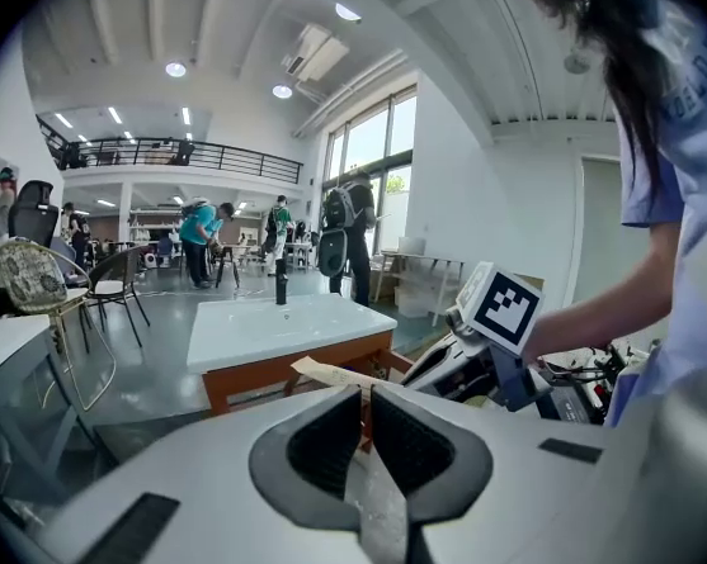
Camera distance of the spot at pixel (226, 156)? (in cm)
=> 450.5 centimetres or so.
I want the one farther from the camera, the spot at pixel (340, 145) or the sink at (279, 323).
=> The spot at pixel (340, 145), I'd say.
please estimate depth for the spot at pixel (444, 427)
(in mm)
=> Approximately 57 millimetres.
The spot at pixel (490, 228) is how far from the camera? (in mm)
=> About 1961 millimetres from the camera.
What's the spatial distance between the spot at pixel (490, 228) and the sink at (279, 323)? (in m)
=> Estimated: 2.460 metres.
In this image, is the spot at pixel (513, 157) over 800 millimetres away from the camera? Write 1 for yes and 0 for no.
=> 1
